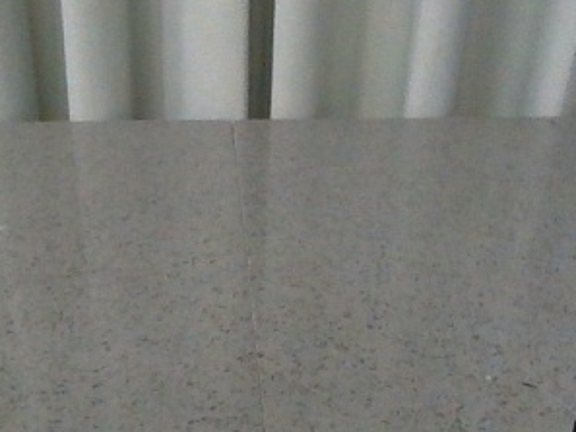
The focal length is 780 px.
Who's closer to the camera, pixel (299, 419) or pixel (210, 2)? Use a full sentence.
Between pixel (299, 419) and pixel (210, 2), the one that comes first in depth is pixel (299, 419).
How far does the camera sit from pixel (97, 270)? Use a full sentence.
Seen from the camera, pixel (97, 270) lies at a depth of 17.1 inches.
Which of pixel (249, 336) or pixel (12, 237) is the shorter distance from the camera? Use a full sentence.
In the depth comparison of pixel (249, 336) and pixel (12, 237), the closer one is pixel (249, 336).
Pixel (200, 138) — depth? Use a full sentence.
Along the camera's viewing axis, pixel (200, 138) is 24.4 inches out.
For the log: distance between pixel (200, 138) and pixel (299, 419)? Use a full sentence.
The 3D distance between pixel (200, 138) and pixel (299, 419) comes to 12.9 inches.
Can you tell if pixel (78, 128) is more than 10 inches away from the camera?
yes
